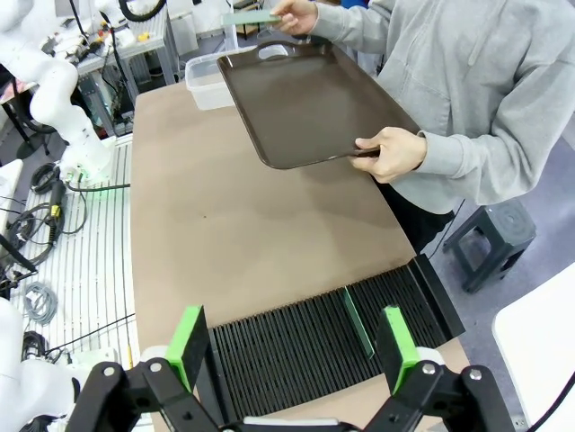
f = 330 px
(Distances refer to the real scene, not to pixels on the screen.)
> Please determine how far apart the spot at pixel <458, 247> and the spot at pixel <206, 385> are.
60.6 inches
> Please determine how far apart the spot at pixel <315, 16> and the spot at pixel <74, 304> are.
37.7 inches
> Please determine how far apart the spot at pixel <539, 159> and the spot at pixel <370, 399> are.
20.0 inches
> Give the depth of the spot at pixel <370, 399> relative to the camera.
19.1 inches
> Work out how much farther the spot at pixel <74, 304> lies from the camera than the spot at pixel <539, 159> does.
12.2 inches
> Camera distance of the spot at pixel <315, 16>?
24.3 inches
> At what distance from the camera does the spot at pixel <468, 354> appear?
51.5 inches
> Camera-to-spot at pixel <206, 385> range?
18.8 inches
